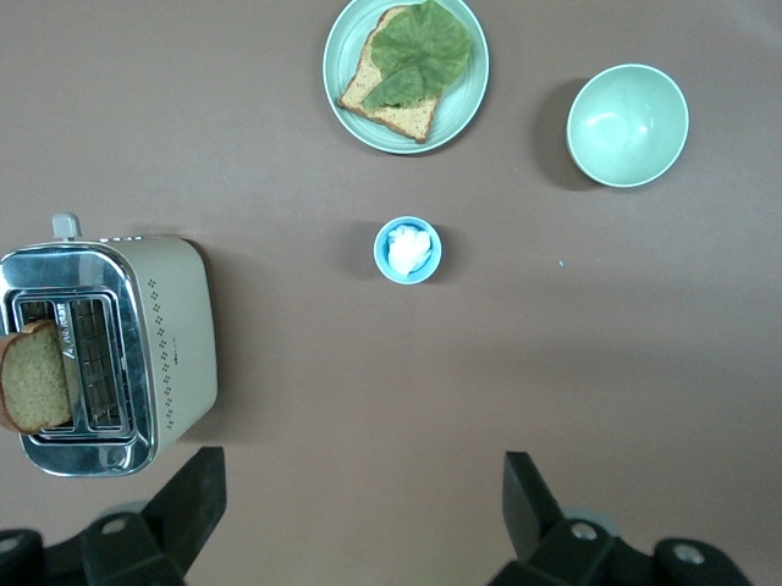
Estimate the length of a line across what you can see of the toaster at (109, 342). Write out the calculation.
Actual size: about 25.6 cm
Edge pixels: (96, 239), (127, 474)
Size in the image = sqrt((127 - 96)^2 + (474 - 239)^2) = 237 px
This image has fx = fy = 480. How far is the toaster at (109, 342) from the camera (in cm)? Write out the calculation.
Depth = focal length * actual size / size in the image = 480 * 25.6 / 237 = 51.8 cm
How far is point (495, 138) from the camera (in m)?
0.597
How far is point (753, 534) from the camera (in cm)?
66.2
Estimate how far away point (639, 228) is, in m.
0.605
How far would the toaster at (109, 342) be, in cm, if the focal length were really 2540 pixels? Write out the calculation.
Depth = focal length * actual size / size in the image = 2540 * 25.6 / 237 = 274.4 cm
